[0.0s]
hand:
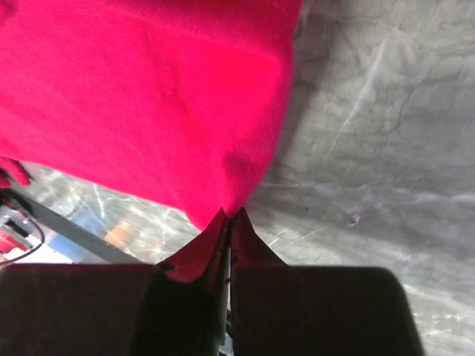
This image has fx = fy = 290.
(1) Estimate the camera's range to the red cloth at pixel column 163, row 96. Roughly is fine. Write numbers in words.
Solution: one hundred twenty millimetres
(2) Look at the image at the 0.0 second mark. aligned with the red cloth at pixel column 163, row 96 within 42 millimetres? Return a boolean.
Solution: false
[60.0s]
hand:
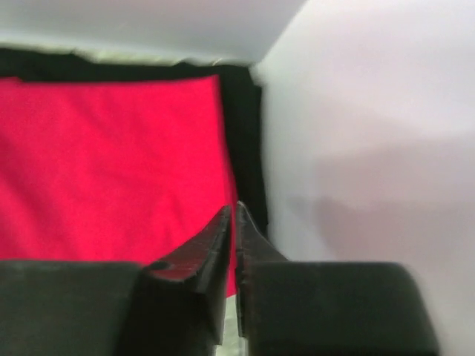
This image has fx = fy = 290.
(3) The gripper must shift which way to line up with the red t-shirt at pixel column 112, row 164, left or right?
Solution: left
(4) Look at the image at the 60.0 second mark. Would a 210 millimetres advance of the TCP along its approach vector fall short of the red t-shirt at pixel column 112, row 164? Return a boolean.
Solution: false
